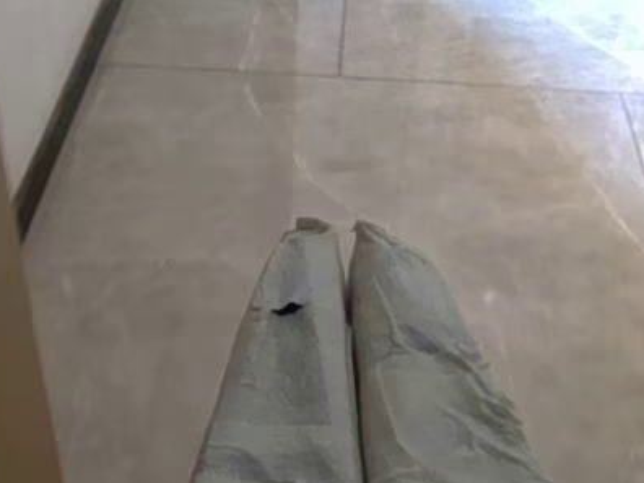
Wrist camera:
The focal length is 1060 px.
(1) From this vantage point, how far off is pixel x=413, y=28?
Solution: 169.4 cm
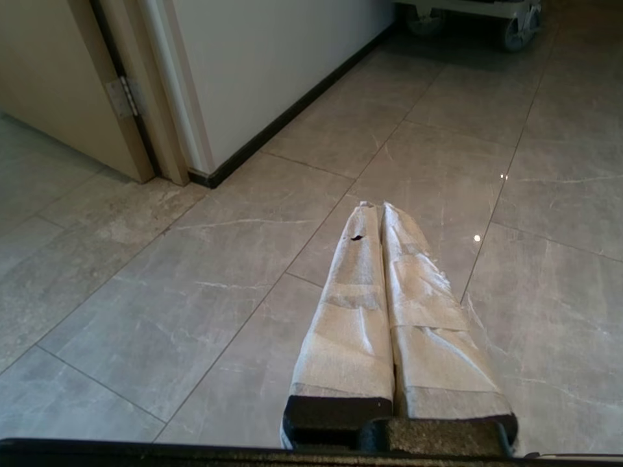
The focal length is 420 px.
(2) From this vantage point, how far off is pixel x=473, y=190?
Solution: 123.4 cm
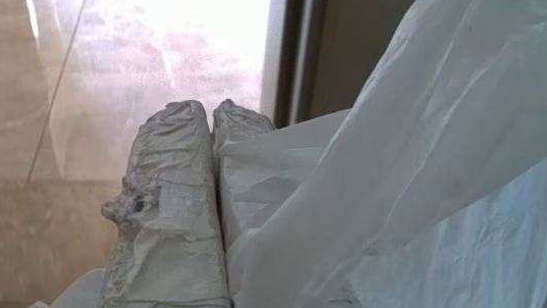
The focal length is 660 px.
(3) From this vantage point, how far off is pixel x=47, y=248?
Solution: 94.8 cm
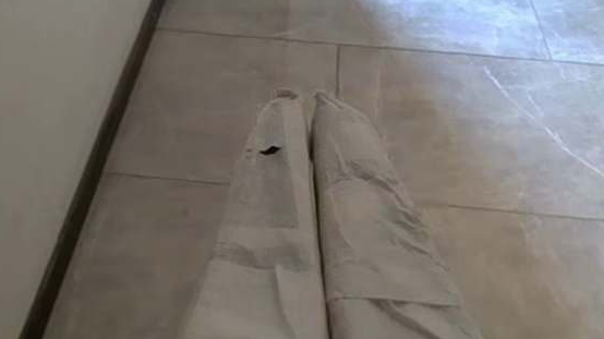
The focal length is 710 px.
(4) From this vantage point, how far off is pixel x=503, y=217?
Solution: 107.9 cm
